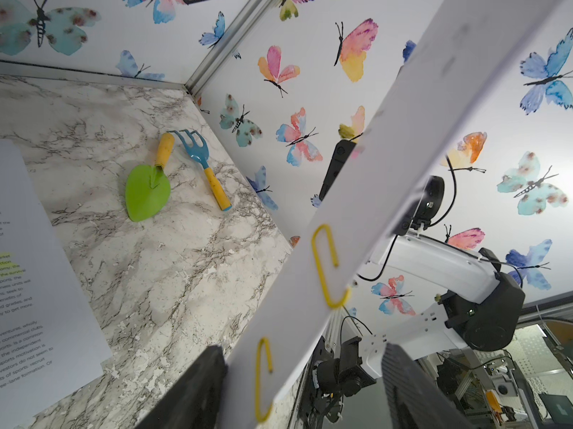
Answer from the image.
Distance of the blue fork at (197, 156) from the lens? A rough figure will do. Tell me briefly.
Depth: 578 mm.
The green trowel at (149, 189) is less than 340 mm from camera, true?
No
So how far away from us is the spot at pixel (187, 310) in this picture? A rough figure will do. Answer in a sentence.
The camera is 413 mm from the spot at pixel (187, 310).
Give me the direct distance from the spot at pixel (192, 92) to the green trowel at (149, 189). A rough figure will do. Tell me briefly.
Around 438 mm, point to point.
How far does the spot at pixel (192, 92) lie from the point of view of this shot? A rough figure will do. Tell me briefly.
About 750 mm.
